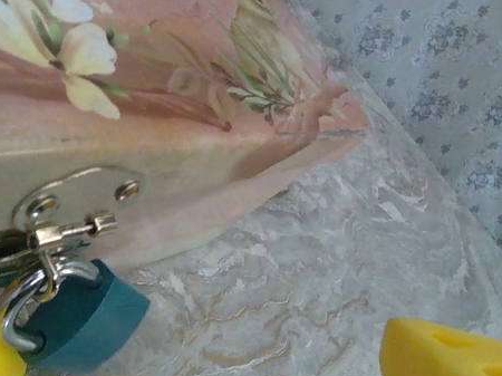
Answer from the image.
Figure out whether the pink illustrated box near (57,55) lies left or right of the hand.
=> left
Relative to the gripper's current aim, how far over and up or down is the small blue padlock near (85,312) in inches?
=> 0.9 to the left; 0.4 up
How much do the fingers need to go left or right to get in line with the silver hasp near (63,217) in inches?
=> 0.9 to the left
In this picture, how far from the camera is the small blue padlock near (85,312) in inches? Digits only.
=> 3.5
